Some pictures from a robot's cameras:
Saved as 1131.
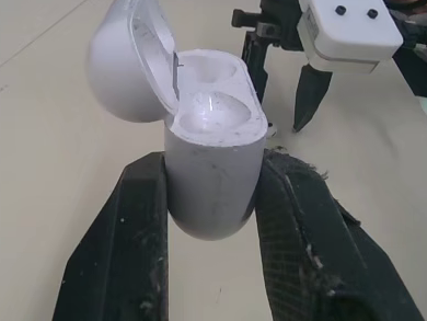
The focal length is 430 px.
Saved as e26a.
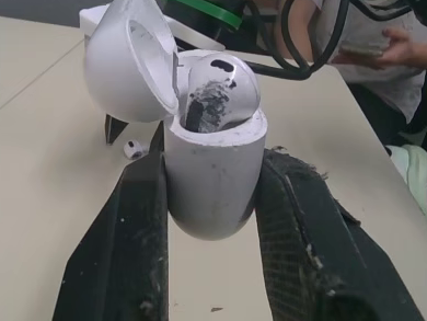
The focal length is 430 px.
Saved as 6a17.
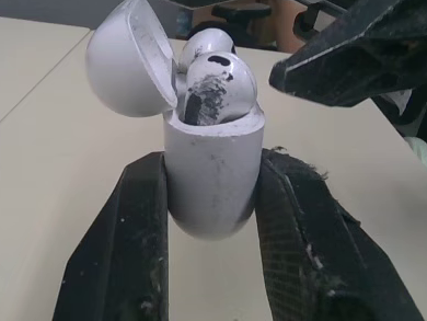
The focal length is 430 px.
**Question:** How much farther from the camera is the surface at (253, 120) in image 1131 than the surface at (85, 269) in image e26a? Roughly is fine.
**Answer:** 20 millimetres.

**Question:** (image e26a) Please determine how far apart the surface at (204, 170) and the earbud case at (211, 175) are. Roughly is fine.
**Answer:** 2 millimetres.

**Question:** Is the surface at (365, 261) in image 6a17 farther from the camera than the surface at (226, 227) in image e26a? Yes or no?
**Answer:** No.

